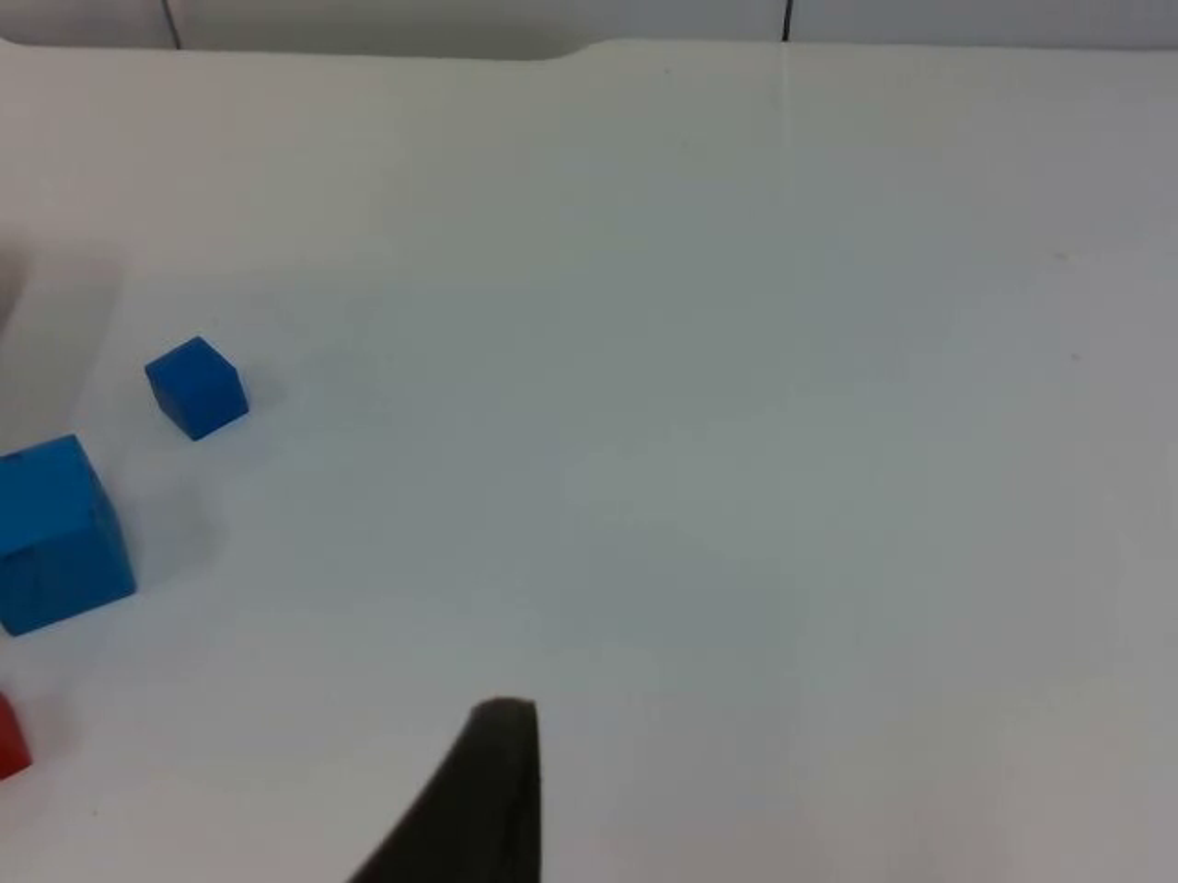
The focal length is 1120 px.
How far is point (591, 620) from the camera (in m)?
0.453
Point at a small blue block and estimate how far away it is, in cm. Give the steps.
Position in the image: (194, 389)
Edges: (175, 348), (220, 429)
Size in the image = sqrt((220 - 175)^2 + (429 - 348)^2) = 93 px
Physical size ≈ 4.1 cm
Distance from the camera = focal length * physical size / size in the image = 1120 * 4.1 / 93 = 49.4 cm
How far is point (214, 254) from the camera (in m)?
0.597
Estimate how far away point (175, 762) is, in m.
0.415
